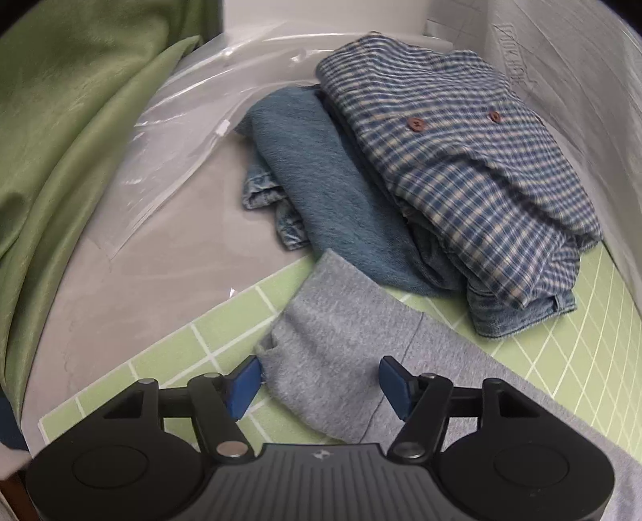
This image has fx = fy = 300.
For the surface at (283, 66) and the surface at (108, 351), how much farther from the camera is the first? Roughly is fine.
0.13 meters

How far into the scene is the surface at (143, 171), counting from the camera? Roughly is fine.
0.20 meters

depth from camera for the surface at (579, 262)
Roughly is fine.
0.24 meters

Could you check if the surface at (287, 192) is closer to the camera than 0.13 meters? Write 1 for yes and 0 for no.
0

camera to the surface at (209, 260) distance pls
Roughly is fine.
0.19 meters

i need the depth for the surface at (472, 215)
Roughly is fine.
0.17 meters

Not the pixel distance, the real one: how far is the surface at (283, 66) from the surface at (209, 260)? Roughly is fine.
0.27 meters

